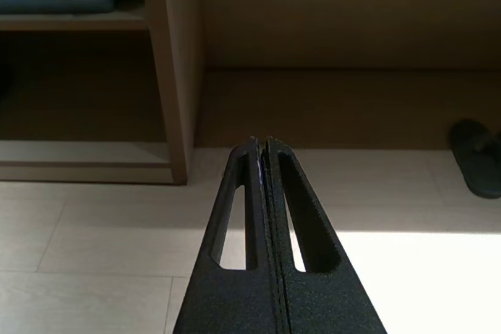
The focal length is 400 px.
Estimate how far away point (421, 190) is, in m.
0.972
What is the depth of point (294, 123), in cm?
114.8
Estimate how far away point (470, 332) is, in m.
0.737
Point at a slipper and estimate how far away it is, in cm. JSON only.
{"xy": [475, 146], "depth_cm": 102.6}
